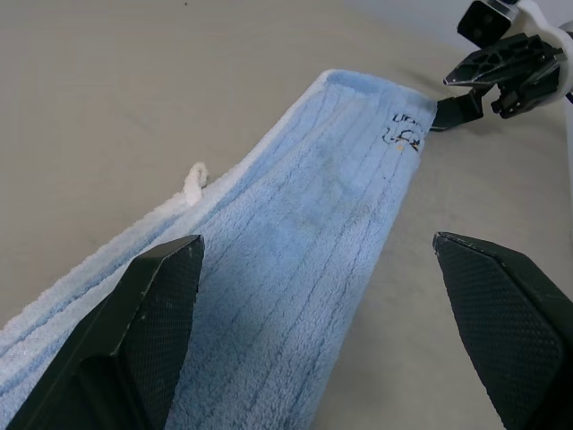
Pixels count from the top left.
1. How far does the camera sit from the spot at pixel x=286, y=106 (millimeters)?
267 mm.
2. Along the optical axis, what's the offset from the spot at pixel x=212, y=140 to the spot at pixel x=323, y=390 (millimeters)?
-97 mm.
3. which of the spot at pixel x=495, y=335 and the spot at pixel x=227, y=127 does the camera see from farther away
The spot at pixel x=227, y=127.
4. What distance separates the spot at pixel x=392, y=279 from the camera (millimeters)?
175 mm.
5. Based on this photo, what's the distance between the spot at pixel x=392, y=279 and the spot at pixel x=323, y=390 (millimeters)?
73 mm.
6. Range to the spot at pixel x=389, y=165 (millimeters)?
225 mm.
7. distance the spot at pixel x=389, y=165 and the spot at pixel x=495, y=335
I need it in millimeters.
163 mm.
